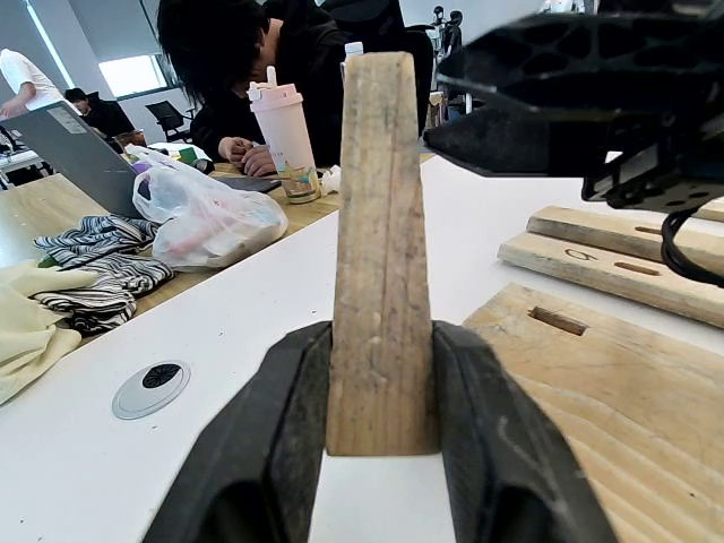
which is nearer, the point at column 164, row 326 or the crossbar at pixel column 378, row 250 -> the crossbar at pixel column 378, row 250
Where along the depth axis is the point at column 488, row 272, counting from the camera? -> 34.0 centimetres
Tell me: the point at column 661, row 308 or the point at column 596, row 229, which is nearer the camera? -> the point at column 661, row 308
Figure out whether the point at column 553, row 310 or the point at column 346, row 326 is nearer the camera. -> the point at column 346, row 326
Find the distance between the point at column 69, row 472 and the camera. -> 23.0 centimetres
